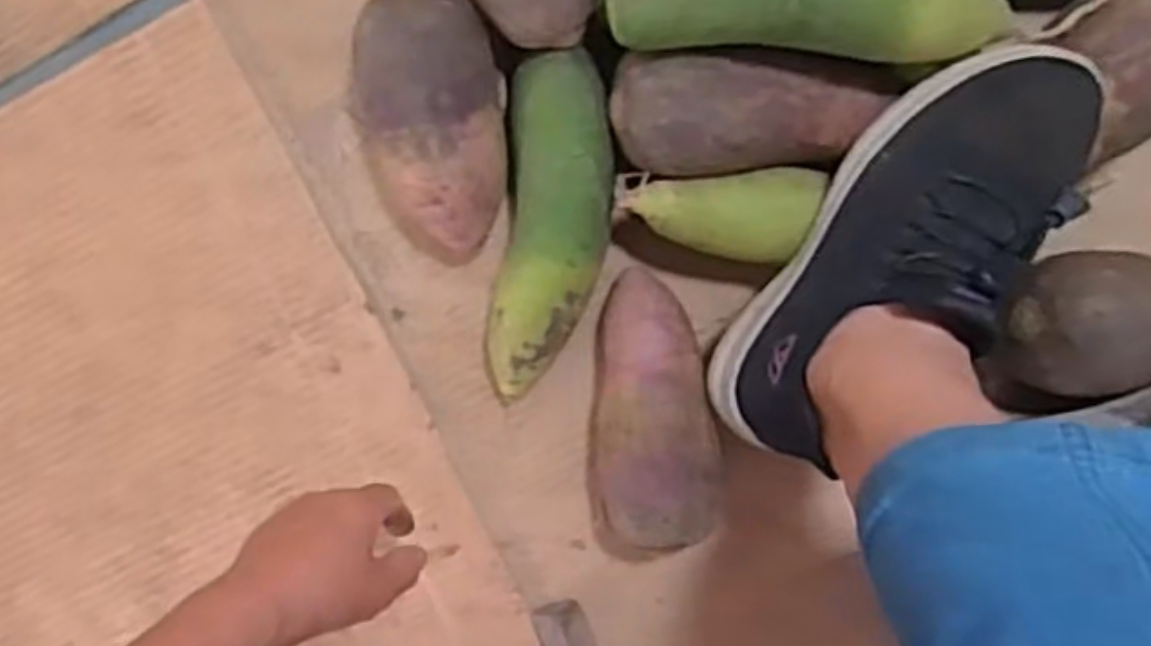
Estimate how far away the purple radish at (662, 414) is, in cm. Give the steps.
Edges: (644, 268), (642, 561)
Real size ≈ 17.1 cm
Size in the image = √((644 - 642)² + (561 - 268)²) = 293 px
Focal length ≈ 1020 px
Distance from the camera = focal length × real size / size in the image = 1020 × 17.1 / 293 = 59.5 cm
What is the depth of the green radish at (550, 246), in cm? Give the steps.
Edges: (565, 49), (530, 389)
Real size ≈ 19.8 cm
Size in the image = √((565 - 530)² + (389 - 49)²) = 342 px
Distance from the camera = focal length × real size / size in the image = 1020 × 19.8 / 342 = 59.1 cm
